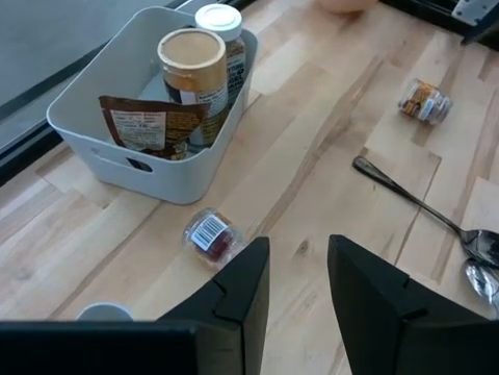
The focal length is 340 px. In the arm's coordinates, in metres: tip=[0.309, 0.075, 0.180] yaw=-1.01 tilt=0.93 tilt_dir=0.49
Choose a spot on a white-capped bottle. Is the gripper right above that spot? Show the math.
White-capped bottle: pixel (219, 20)
Spot straight below the gripper: (258, 344)
Error right in the picture ≈ -0.050 m
Error up in the picture ≈ 0.266 m
Picture right, in the arm's axes = (cos(yaw), sin(yaw)) = (cos(-1.01), sin(-1.01)) = (0.532, -0.847)
Picture up, in the arm's axes = (-sin(yaw), cos(yaw)) = (0.847, 0.532)
Move = error right · picture right + error up · picture up = -0.050 · (0.532, -0.847) + 0.266 · (0.847, 0.532) = (0.199, 0.184) m
Goal = tip + move = (0.309, 0.075) + (0.199, 0.184) = (0.508, 0.259) m
Distance to move = √(0.199² + 0.184²) = 0.271 m
Lined up (within 0.02 m)? 0.271 ≥ 0.02, so no
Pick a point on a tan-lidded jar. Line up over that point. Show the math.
Tan-lidded jar: pixel (190, 60)
Spot straight below the gripper: (258, 344)
Error right in the picture ≈ -0.068 m
Error up in the picture ≈ 0.198 m
Picture right, in the arm's axes = (cos(yaw), sin(yaw)) = (cos(-1.01), sin(-1.01)) = (0.532, -0.847)
Picture up, in the arm's axes = (-sin(yaw), cos(yaw)) = (0.847, 0.532)
Move = error right · picture right + error up · picture up = -0.068 · (0.532, -0.847) + 0.198 · (0.847, 0.532) = (0.132, 0.163) m
Goal = tip + move = (0.309, 0.075) + (0.132, 0.163) = (0.441, 0.238) m
Distance to move = √(0.132² + 0.163²) = 0.210 m
Lined up before moving (within 0.02 m)? 0.210 ≥ 0.02, so no
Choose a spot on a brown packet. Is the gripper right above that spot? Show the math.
Brown packet: pixel (150, 128)
Spot straight below the gripper: (258, 344)
Error right in the picture ≈ -0.098 m
Error up in the picture ≈ 0.150 m
Picture right, in the arm's axes = (cos(yaw), sin(yaw)) = (cos(-1.01), sin(-1.01)) = (0.532, -0.847)
Picture up, in the arm's axes = (-sin(yaw), cos(yaw)) = (0.847, 0.532)
Move = error right · picture right + error up · picture up = -0.098 · (0.532, -0.847) + 0.150 · (0.847, 0.532) = (0.075, 0.163) m
Goal = tip + move = (0.309, 0.075) + (0.075, 0.163) = (0.384, 0.238) m
Distance to move = √(0.075² + 0.163²) = 0.179 m
Lined up (within 0.02 m)? 0.179 ≥ 0.02, so no
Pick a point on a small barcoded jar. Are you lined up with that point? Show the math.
Small barcoded jar: pixel (211, 234)
Spot straight below the gripper: (258, 344)
Error right in the picture ≈ -0.043 m
Error up in the picture ≈ 0.077 m
Picture right, in the arm's axes = (cos(yaw), sin(yaw)) = (cos(-1.01), sin(-1.01)) = (0.532, -0.847)
Picture up, in the arm's axes = (-sin(yaw), cos(yaw)) = (0.847, 0.532)
Move = error right · picture right + error up · picture up = -0.043 · (0.532, -0.847) + 0.077 · (0.847, 0.532) = (0.042, 0.077) m
Goal = tip + move = (0.309, 0.075) + (0.042, 0.077) = (0.351, 0.152) m
Distance to move = √(0.042² + 0.077²) = 0.088 m
Lined up (within 0.02 m)? 0.088 ≥ 0.02, so no
